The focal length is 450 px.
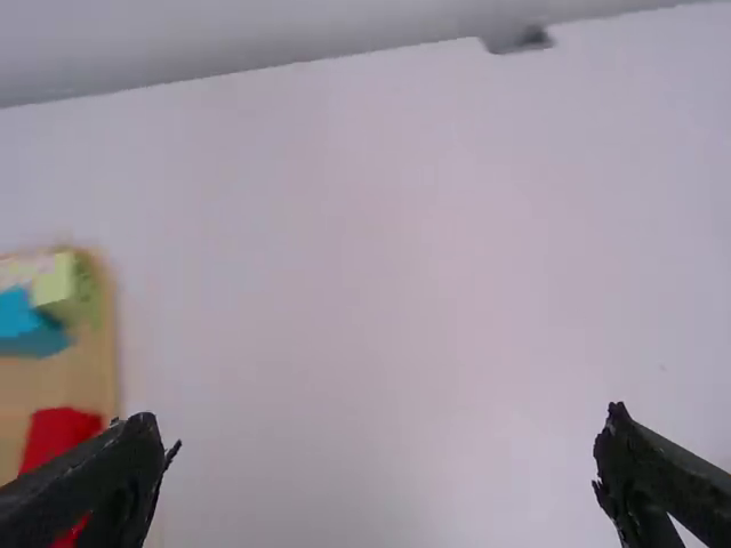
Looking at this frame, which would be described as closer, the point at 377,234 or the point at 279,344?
the point at 279,344

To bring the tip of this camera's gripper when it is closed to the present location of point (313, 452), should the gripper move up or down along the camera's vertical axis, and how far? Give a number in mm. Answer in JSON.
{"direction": "down", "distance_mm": 62}

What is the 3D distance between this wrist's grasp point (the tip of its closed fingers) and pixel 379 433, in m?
0.166

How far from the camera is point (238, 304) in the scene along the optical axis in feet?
0.932

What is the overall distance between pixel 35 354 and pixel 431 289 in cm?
24.2

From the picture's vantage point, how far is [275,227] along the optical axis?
1.022 ft

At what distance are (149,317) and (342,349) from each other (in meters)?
0.123

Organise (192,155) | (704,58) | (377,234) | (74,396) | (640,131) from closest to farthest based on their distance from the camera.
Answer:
(74,396), (377,234), (192,155), (640,131), (704,58)

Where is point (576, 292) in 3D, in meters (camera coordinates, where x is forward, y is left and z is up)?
(0.298, -0.134, -0.010)

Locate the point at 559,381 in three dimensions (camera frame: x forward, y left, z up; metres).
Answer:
(0.270, -0.112, -0.063)

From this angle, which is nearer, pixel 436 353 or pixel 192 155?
pixel 436 353

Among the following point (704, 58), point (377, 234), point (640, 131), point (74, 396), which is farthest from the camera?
point (704, 58)

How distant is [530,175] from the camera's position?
1.123 feet

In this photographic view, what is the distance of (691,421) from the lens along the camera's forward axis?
0.261 metres

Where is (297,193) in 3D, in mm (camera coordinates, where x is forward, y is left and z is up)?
(326, 57, 62)

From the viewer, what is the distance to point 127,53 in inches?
14.46

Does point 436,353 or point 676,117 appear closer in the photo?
point 436,353

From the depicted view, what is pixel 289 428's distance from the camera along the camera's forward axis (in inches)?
9.88

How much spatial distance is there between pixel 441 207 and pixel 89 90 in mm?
323

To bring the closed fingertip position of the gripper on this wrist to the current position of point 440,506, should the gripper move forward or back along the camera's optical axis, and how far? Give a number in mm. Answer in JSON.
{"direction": "forward", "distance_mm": 141}

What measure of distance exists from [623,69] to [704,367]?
0.280 metres

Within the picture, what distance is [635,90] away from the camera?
392 mm

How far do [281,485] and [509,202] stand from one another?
243 mm

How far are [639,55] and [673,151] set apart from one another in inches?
4.69

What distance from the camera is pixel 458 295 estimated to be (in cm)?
29.3

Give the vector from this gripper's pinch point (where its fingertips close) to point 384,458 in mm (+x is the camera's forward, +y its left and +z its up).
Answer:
(151, -4, -65)

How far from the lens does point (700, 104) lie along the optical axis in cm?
38.7
